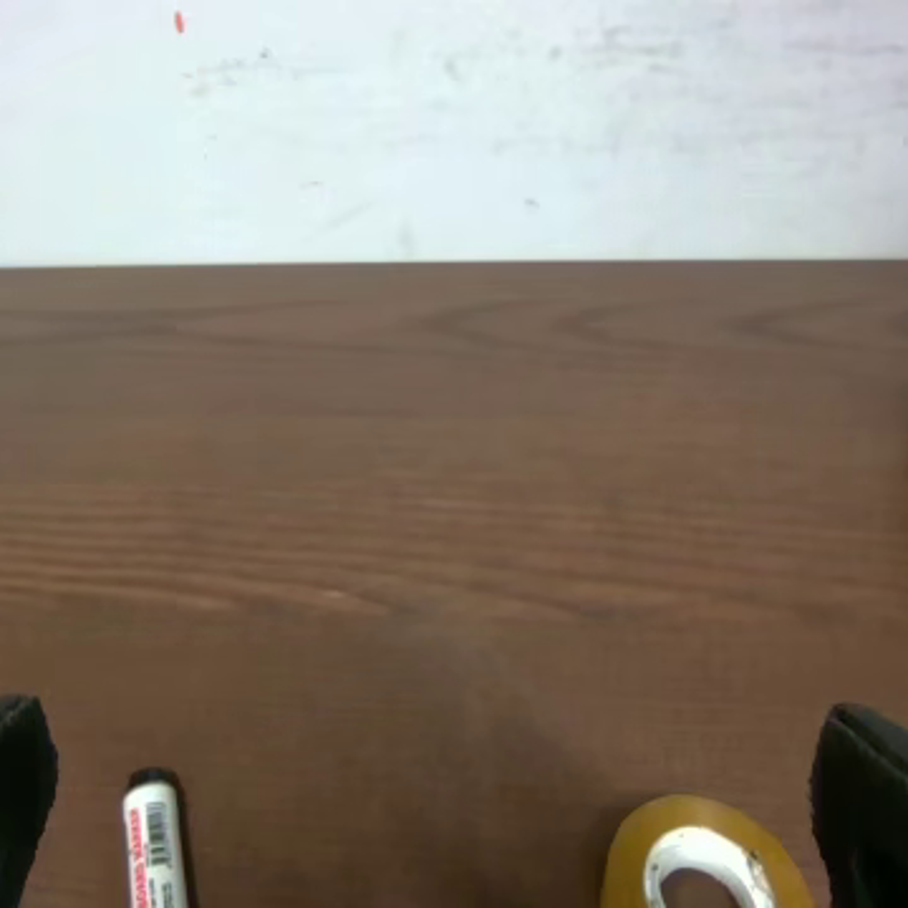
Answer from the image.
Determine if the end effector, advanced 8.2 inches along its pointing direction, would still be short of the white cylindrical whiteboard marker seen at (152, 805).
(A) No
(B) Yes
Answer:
A
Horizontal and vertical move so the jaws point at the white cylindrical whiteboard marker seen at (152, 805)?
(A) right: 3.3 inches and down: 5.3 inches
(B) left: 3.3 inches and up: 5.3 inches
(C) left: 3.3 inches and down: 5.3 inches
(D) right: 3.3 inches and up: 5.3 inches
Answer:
C
